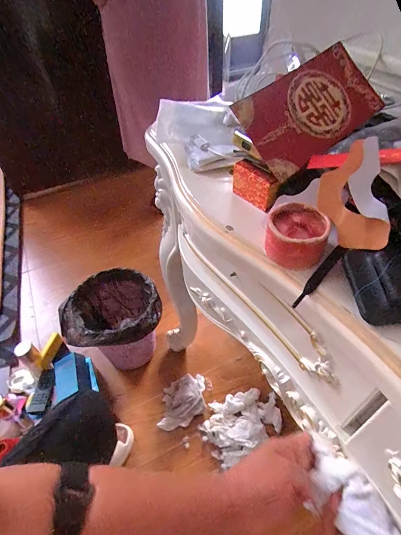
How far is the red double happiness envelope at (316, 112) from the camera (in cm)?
33.0
